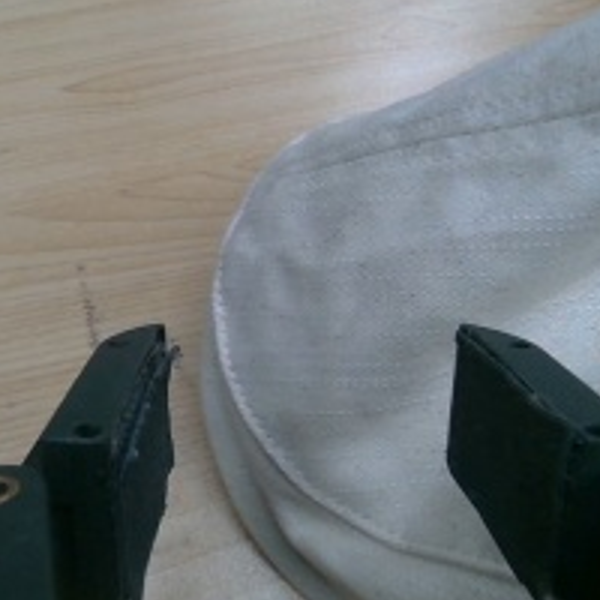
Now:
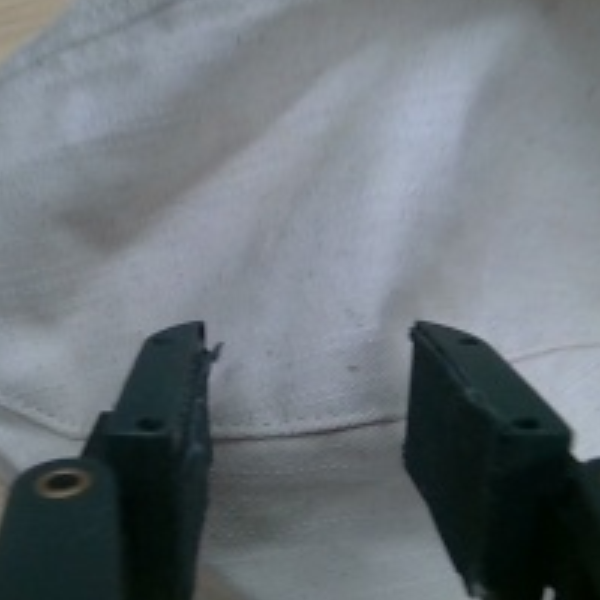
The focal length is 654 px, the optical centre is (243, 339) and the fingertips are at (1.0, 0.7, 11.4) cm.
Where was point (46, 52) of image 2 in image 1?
[429, 135]
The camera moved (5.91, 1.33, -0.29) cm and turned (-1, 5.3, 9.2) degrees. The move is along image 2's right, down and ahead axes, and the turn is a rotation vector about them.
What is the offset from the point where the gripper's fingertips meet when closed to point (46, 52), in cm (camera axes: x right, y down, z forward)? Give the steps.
Match in image 1: (429, 135)
Lens distortion: small
Without the rotation = (429, 135) rotated by (1, -5.3, -9.2) degrees = (331, 104)
Shift in x = 331 - 46 = 285 px
Pixels from centre = 331 - 243 = 88 px
Depth = (focal length * move right - pixels from centre * move ahead) / shift = (654 * 5.91 - 88 * (-0.29)) / 285 = (3865.14 - (-25.52)) / 285 = 3890.66 / 285 = 13.7 cm
Right of the camera = (x - centre x) * depth / focal length = (46 - 243) * 13.7 / 654 = -4.1 cm
Down from the camera = (y - centre y) * depth / focal length = (52 - 339) * 13.7 / 654 = -6.0 cm
Offset = (right, down, depth) - fingertips = (-4.1, -6.0, 13.7) - (1.0, 0.7, 11.4) = (-5.1, -6.7, 2.3) cm
Between the fingers? no
